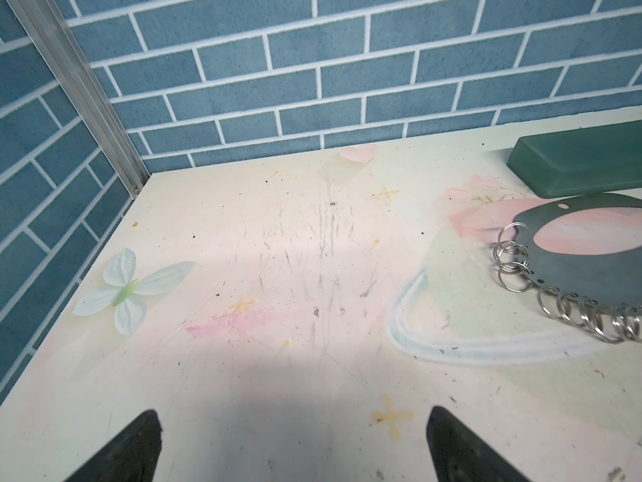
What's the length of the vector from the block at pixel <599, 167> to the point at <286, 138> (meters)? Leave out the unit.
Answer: 0.353
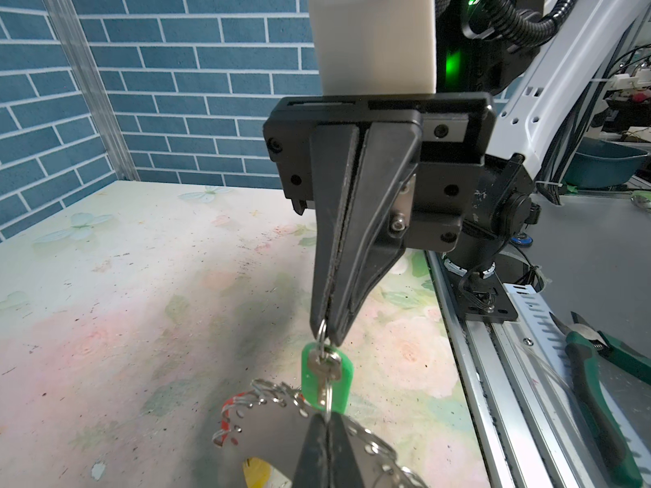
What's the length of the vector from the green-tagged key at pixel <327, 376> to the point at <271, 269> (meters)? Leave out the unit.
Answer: 0.323
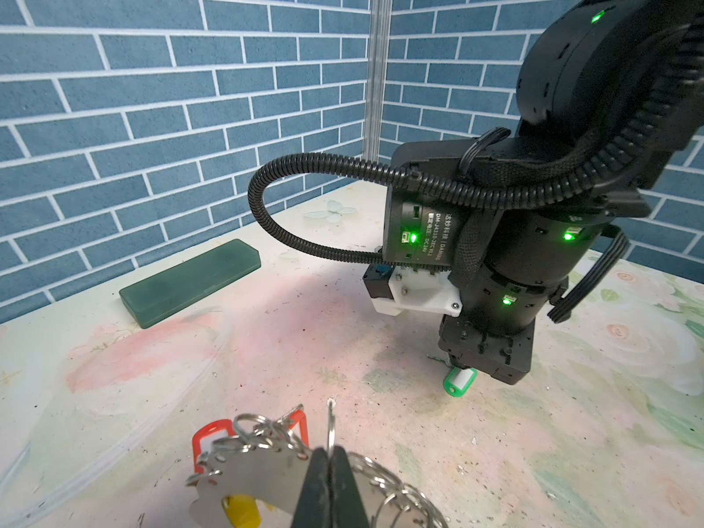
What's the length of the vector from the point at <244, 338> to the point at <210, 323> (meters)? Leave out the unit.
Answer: 0.059
